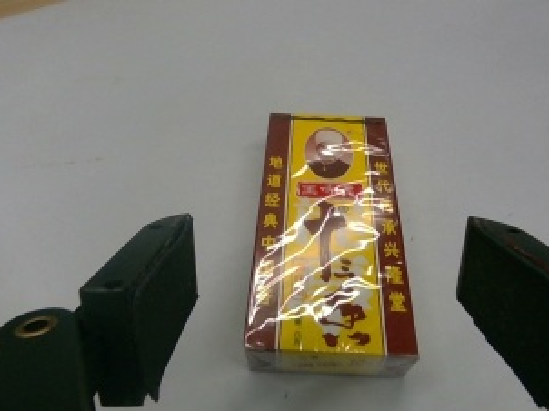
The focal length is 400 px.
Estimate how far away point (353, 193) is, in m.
0.168
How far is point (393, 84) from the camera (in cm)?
25.2
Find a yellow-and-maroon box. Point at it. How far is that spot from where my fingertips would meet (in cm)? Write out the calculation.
Where the fingertips would meet: pixel (322, 244), depth ≈ 11.4 cm
Yellow-and-maroon box: pixel (329, 322), depth ≈ 13.4 cm
Forward = object depth − fingertip depth = 13.4 − 11.4 = 2.0 cm
Right of the fingertips ≈ 0.4 cm
Down from the fingertips ≈ 2.8 cm
Straight-line distance = √(forward² + right² + down²) = √(2.0² + 0.4² + 2.8²) = 3.5 cm
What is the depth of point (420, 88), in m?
0.250
